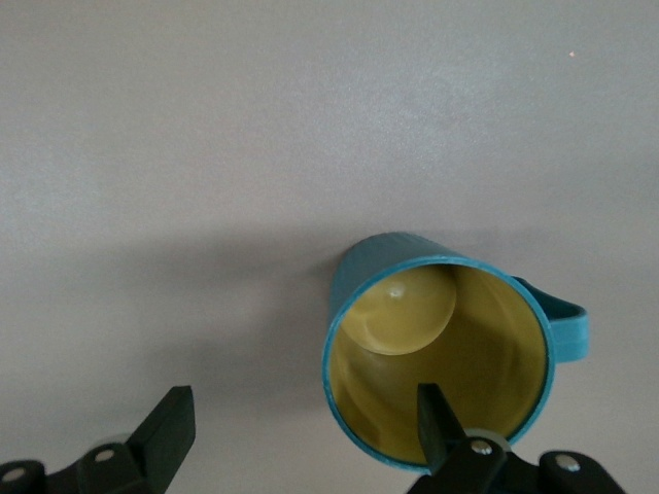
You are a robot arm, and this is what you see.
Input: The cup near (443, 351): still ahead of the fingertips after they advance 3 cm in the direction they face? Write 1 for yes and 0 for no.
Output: 1
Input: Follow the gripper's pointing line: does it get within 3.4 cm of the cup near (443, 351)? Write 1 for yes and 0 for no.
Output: 0
